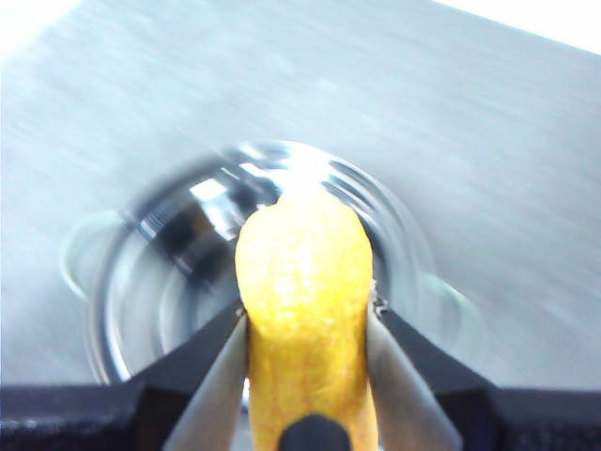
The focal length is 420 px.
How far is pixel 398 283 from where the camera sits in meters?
0.296

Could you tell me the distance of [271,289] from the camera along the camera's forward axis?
0.356ft

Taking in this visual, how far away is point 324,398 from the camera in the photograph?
0.107 meters

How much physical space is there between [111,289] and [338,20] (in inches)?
18.91

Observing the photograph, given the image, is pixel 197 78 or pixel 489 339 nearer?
pixel 489 339

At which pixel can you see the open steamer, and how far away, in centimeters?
[179,264], 36.8 centimeters

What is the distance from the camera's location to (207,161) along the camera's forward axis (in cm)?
33.7

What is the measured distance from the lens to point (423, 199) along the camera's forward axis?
0.467m

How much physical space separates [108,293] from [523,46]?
0.566 meters

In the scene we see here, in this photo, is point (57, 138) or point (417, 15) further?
point (417, 15)

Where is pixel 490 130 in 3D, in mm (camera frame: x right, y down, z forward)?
(215, -111, 500)

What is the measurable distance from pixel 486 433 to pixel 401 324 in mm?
45

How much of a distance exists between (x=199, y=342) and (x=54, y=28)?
71.1 centimetres

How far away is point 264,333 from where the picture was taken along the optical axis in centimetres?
10.9

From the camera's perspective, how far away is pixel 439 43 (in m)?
0.566

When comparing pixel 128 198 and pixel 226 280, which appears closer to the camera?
pixel 226 280

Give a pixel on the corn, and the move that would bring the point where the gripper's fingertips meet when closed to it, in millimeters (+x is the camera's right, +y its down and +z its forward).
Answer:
(302,320), offset (-1, -2, -29)

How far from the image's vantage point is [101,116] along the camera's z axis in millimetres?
545

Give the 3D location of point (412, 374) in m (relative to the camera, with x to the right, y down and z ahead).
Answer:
(0.022, 0.032, 0.090)
